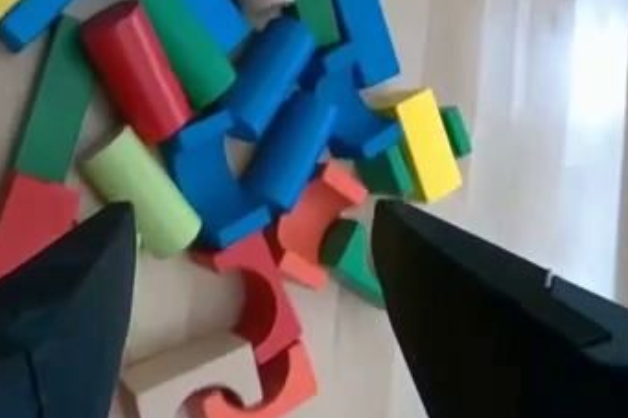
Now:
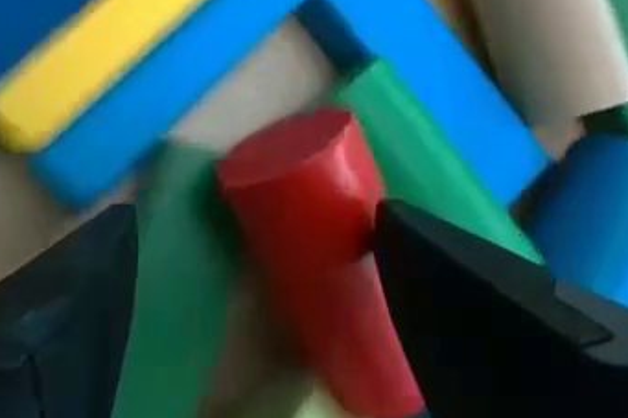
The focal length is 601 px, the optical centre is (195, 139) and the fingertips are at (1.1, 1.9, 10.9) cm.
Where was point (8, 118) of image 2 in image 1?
out of view
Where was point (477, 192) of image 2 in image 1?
[207, 43]
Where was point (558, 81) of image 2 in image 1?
out of view
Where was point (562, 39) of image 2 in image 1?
out of view
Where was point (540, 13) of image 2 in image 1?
out of view
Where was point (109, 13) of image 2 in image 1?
out of view
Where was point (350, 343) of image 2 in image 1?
[143, 108]
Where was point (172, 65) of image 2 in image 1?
out of view
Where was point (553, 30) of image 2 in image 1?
out of view
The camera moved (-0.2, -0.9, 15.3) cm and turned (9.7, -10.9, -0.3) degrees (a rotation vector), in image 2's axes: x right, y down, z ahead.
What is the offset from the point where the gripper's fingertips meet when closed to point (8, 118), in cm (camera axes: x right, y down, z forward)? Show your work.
Match in image 1: out of view, so can't triangulate
Estimated depth ~ 11.6 cm
Right of the camera = (x - centre x) * depth / focal length = (8 - 195) * 11.6 / 601 = -3.6 cm
Down from the camera = (y - centre y) * depth / focal length = (118 - 139) * 11.6 / 601 = -0.4 cm
From the fingertips = (right, down, depth) - fingertips = (-3.6, -0.4, 11.6) - (1.1, 1.9, 10.9) = (-4.7, -2.3, 0.7) cm
If I closed now, would that point be between the fingertips? no
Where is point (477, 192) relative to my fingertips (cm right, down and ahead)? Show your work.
Match in image 1: (207, 43)
Lens distortion: small
With the camera's turn undone = (207, 43) rotated by (-9.7, 10.9, 0.3) degrees = (323, 145)
Parallax in x = 323 - 477 = -154 px
Pixels from centre = 323 - 195 = 128 px
Depth = (focal length * move right - pixels from centre * move ahead) / parallax = (601 * (-0.2) - 128 * 15.3) / (-154) = (-120.2 - 1958.4) / (-154) = -2078.6 / (-154) = 13.5 cm
Right of the camera = (x - centre x) * depth / focal length = (477 - 195) * 13.5 / 601 = 6.3 cm
Down from the camera = (y - centre y) * depth / focal length = (192 - 139) * 13.5 / 601 = 1.2 cm
From the fingertips = (right, down, depth) - fingertips = (6.3, 1.2, 13.5) - (1.1, 1.9, 10.9) = (5.2, -0.7, 2.6) cm
If I closed now, would that point be between the fingertips? no
